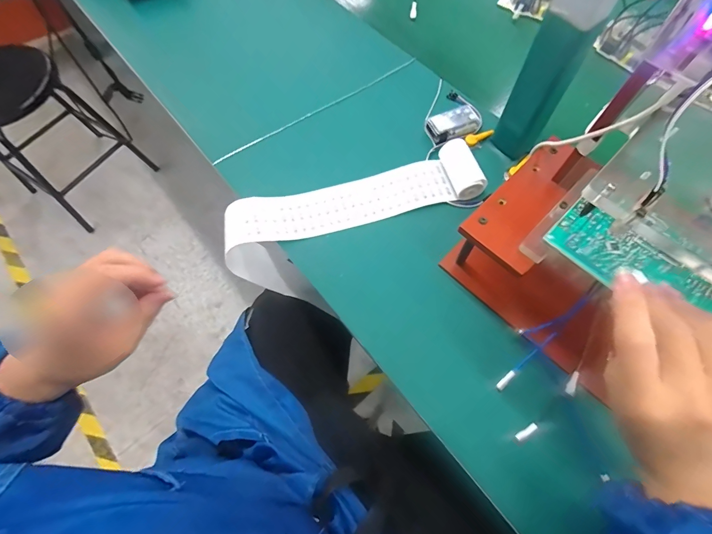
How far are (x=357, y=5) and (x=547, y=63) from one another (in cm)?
71.1

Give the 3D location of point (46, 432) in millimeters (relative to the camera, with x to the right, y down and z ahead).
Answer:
(-258, 138, 304)

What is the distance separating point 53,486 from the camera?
254 millimetres

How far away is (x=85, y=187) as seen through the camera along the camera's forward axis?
4.227 feet

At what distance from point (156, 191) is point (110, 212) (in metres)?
0.186

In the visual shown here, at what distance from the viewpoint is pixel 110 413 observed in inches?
40.85

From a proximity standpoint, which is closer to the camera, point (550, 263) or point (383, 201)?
point (550, 263)

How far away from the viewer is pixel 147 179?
1.457 metres

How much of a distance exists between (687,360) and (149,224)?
1.552 meters

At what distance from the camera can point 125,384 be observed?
1.085 metres

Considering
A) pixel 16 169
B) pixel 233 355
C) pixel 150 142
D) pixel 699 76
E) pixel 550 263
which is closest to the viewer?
pixel 699 76

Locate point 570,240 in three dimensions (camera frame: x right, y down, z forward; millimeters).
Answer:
(171, -21, 292)

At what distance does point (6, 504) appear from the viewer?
22.8 cm

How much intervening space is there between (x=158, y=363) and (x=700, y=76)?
1273 mm

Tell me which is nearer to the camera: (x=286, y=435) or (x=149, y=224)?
(x=286, y=435)

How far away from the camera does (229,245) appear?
1.370 feet

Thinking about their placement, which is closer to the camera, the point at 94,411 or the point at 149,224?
the point at 94,411

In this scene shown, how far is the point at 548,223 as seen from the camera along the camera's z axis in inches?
12.25

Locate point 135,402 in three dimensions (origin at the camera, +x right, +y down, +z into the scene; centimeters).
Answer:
(-63.8, 39.2, 105.5)

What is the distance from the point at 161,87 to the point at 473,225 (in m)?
1.026

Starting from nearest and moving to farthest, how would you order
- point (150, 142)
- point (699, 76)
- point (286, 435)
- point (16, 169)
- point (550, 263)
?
point (699, 76)
point (550, 263)
point (286, 435)
point (16, 169)
point (150, 142)

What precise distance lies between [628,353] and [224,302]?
1.172 meters

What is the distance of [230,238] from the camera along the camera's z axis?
42.0 centimetres
